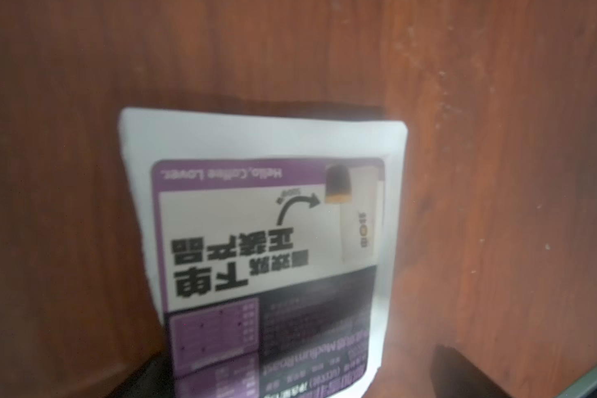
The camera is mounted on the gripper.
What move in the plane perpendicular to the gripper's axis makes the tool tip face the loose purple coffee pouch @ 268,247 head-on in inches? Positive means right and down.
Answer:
[-0.5, -1.4]
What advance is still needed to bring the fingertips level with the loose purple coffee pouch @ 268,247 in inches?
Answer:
0.5
